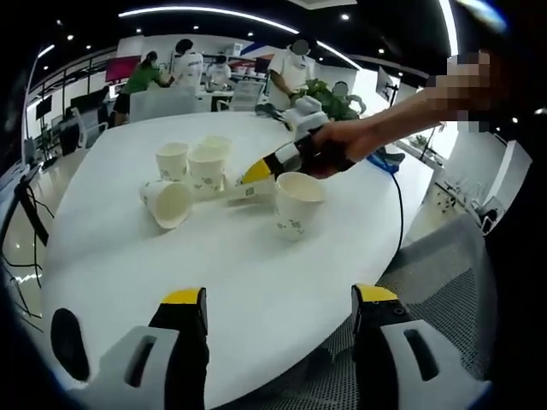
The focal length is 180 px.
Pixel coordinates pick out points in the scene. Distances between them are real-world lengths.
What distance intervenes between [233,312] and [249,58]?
599.8 cm

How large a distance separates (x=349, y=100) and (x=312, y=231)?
0.726 m

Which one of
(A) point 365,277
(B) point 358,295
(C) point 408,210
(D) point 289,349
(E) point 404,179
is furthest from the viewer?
(E) point 404,179

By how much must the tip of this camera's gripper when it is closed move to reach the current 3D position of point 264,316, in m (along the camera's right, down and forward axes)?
(-0.013, 0.081, 0.056)

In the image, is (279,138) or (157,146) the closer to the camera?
(157,146)

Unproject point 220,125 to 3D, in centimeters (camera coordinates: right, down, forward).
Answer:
(-26.9, -36.4, 75.7)

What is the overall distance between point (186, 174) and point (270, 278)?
10.30 inches

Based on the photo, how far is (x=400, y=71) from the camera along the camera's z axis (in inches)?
131.08

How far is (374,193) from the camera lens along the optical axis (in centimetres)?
49.1

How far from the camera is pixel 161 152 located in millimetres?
290

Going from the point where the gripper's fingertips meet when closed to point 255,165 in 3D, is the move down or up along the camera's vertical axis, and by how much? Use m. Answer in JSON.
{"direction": "up", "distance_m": 0.112}

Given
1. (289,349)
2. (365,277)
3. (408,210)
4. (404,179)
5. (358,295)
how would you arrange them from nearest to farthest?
(358,295) < (289,349) < (365,277) < (408,210) < (404,179)

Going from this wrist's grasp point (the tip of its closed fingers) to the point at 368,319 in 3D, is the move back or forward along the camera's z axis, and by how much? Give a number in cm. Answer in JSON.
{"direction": "back", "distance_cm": 6.1}

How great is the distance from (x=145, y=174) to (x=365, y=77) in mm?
5887

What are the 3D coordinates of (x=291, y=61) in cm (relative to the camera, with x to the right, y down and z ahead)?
(10.3, -111.8, 109.6)

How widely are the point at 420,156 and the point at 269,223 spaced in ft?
10.187

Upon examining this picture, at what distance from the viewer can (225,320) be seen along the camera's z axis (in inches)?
6.53

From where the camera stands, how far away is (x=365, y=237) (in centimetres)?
32.4

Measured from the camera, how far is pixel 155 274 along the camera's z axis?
184 millimetres

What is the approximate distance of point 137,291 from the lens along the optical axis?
155 mm

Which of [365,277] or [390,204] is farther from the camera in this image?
[390,204]

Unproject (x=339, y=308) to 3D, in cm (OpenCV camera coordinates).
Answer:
(8.2, 14.1, 20.1)

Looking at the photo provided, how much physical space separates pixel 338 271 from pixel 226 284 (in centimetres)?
16.6

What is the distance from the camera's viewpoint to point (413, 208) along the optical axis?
0.477 metres

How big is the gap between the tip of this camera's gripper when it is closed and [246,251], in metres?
0.136

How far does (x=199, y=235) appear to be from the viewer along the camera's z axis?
0.839ft
